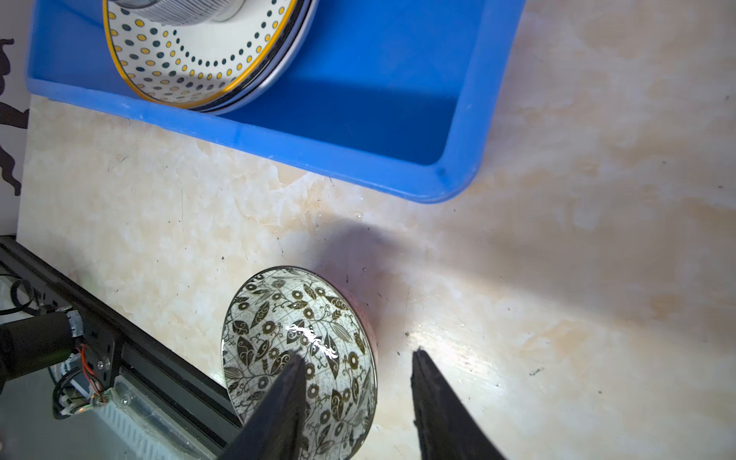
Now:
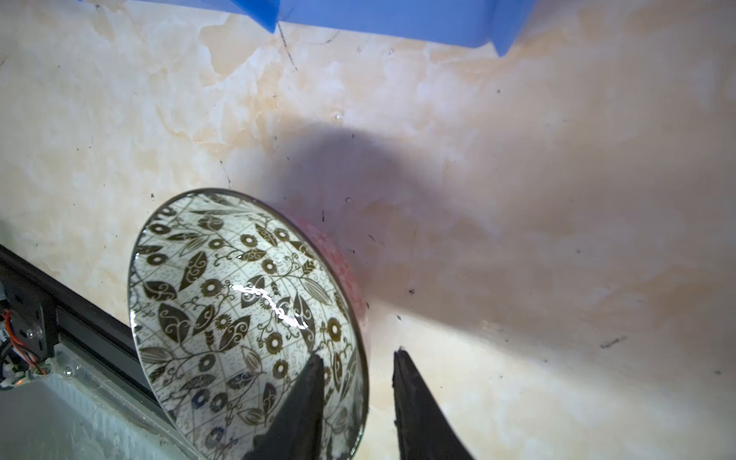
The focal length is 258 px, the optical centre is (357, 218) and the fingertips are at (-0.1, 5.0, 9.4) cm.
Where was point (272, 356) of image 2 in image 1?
[307, 381]
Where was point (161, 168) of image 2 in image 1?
[233, 239]
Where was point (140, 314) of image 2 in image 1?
[228, 343]
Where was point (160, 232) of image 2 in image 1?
[250, 289]
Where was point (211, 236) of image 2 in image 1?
[275, 291]
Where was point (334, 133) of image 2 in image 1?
[356, 226]
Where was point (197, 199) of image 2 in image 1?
[280, 271]
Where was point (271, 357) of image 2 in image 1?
[306, 381]
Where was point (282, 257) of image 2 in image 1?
[318, 307]
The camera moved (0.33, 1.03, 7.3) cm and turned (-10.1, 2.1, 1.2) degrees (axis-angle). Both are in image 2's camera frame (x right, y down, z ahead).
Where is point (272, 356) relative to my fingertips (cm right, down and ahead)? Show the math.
In image 1: (307, 381)
Lens distortion: small
Corrected for the turn = (307, 381) rotated by (10.1, -2.1, -1.2) degrees = (305, 325)
Disparity in x = 305 - 272 = 33 px
Pixels from centre = 305 - 357 = -52 px
Depth = (focal length * move right - pixels from centre * move ahead) / disparity = (258 * 0.33 - (-52) * 7.3) / 33 = (85.14 - (-379.6)) / 33 = 464.74 / 33 = 14.1 cm
Right of the camera ≈ -4.6 cm
Down from the camera ≈ 7.1 cm
Offset = (right, down, depth) - fingertips = (-4.6, 7.1, 14.1) - (-0.1, 5.0, 9.4) = (-4.5, 2.1, 4.7) cm
Between the fingers? no
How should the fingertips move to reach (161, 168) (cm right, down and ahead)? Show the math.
In image 1: (233, 239)
Lens distortion: small
Corrected for the turn = (233, 239) rotated by (10.1, -2.1, -1.2) degrees = (221, 196)
Disparity in x = 221 - 161 = 60 px
Pixels from centre = 221 - 357 = -136 px
Depth = (focal length * move right - pixels from centre * move ahead) / disparity = (258 * 0.33 - (-136) * 7.3) / 60 = (85.14 - (-992.8)) / 60 = 1077.94 / 60 = 18.0 cm
Right of the camera ≈ -13.6 cm
Down from the camera ≈ -3.2 cm
Offset = (right, down, depth) - fingertips = (-13.6, -3.2, 18.0) - (-0.1, 5.0, 9.4) = (-13.5, -8.2, 8.6) cm
Between the fingers? no
